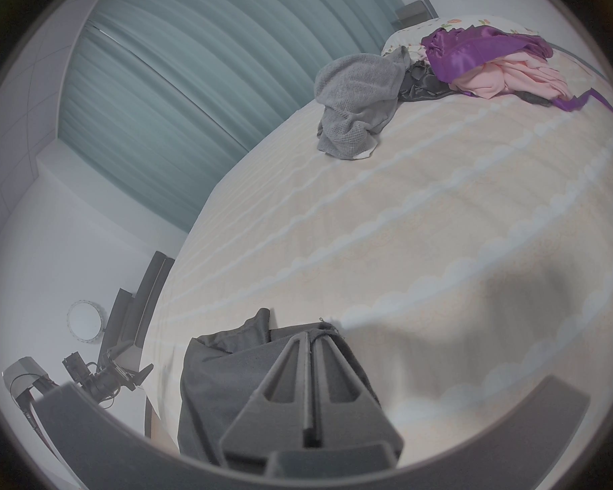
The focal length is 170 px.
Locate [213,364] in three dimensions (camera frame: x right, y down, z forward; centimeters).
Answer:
(-11.8, 15.1, 17.6)

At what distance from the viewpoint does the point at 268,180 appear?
433 millimetres

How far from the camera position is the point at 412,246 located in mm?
128

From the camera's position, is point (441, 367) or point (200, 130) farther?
point (200, 130)

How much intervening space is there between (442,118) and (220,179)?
187.9 cm

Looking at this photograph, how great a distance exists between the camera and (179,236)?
7.002ft

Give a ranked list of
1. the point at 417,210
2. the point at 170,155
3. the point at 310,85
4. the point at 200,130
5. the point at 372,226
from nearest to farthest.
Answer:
the point at 417,210 → the point at 372,226 → the point at 310,85 → the point at 200,130 → the point at 170,155

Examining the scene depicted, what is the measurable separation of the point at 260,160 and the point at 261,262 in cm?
57.0

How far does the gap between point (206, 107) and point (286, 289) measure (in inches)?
64.69

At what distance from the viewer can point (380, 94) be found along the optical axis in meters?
0.218

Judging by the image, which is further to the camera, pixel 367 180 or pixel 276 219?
pixel 276 219

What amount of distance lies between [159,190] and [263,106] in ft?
5.227

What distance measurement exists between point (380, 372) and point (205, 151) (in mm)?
1880

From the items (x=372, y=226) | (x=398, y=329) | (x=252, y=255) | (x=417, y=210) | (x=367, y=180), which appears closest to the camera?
(x=398, y=329)

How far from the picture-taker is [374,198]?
17.9cm

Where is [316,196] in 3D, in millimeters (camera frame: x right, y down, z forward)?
(14, -71, 250)

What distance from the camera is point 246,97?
3.405 feet

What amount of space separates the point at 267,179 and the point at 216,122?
1.284 metres

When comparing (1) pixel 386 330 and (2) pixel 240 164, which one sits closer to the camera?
(1) pixel 386 330

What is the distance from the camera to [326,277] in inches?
6.59

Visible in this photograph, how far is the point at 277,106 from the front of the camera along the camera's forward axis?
3.628ft

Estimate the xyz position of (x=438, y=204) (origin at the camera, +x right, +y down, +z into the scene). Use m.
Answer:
(0.115, -0.035, 0.127)

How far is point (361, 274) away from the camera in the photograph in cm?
14.6
